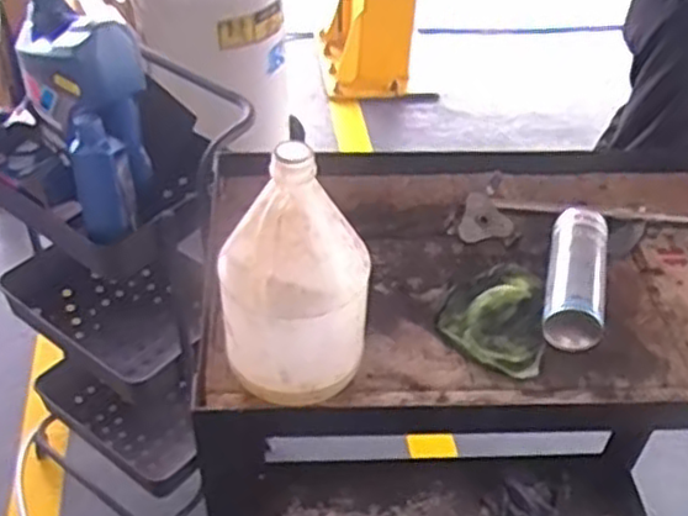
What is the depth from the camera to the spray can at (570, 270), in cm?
96.8
